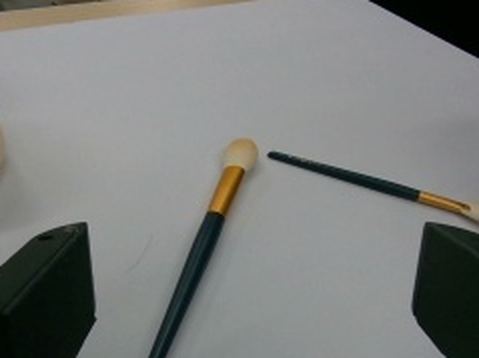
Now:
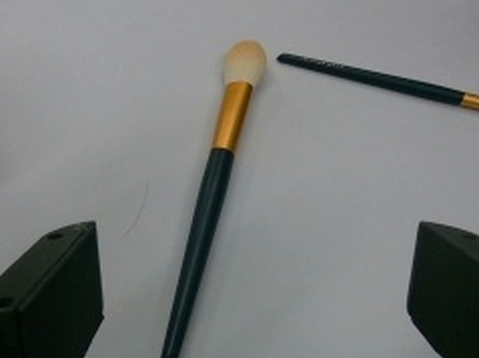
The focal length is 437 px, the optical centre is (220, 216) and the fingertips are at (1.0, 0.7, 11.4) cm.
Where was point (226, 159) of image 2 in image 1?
[218, 220]
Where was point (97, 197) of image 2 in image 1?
[107, 241]
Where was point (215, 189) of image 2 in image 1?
[207, 241]
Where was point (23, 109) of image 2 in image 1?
[59, 172]
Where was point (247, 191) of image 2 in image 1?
[232, 248]
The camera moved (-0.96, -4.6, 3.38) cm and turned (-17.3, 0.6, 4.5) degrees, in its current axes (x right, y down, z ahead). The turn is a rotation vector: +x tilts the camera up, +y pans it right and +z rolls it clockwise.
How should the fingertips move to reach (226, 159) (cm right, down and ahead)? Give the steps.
Same point in image 1: (218, 220)
Lens distortion: small
With the camera's turn undone = (218, 220) rotated by (17.3, -0.6, -4.5) degrees = (208, 85)
Parallax in y = 85 - 159 = -74 px
Pixels from centre = 85 - 216 = -131 px
Depth = (focal length * move down - pixels from centre * move ahead) / parallax = (437 * (-4.6) - (-131) * 3.38) / (-74) = (-2010.2 - (-442.78)) / (-74) = -1567.42 / (-74) = 21.2 cm
Right of the camera = (x - centre x) * depth / focal length = (226 - 220) * 21.2 / 437 = 0.3 cm
Down from the camera = (y - centre y) * depth / focal length = (159 - 216) * 21.2 / 437 = -2.8 cm
Offset = (right, down, depth) - fingertips = (0.3, -2.8, 21.2) - (1.0, 0.7, 11.4) = (-0.7, -3.5, 9.8) cm
Would closing now pinch that exact spot? no
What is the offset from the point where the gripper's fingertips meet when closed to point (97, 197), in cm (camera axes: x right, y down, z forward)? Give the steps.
Same point in image 1: (107, 241)
Lens distortion: small
With the camera's turn undone = (107, 241) rotated by (17.3, -0.6, -4.5) degrees = (96, 116)
Parallax in y = 116 - 197 = -81 px
Pixels from centre = 116 - 216 = -100 px
Depth = (focal length * move down - pixels from centre * move ahead) / parallax = (437 * (-4.6) - (-100) * 3.38) / (-81) = (-2010.2 - (-338)) / (-81) = -1672.2 / (-81) = 20.6 cm
Right of the camera = (x - centre x) * depth / focal length = (97 - 220) * 20.6 / 437 = -5.8 cm
Down from the camera = (y - centre y) * depth / focal length = (197 - 216) * 20.6 / 437 = -0.9 cm
Offset = (right, down, depth) - fingertips = (-5.8, -0.9, 20.6) - (1.0, 0.7, 11.4) = (-6.8, -1.6, 9.2) cm
Would closing now pinch that exact spot? no
